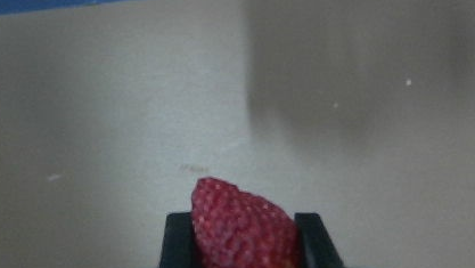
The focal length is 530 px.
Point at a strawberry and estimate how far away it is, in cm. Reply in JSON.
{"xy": [245, 236], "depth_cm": 13.6}
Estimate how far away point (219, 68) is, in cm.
19.1
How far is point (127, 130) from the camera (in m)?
0.204
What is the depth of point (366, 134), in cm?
18.5
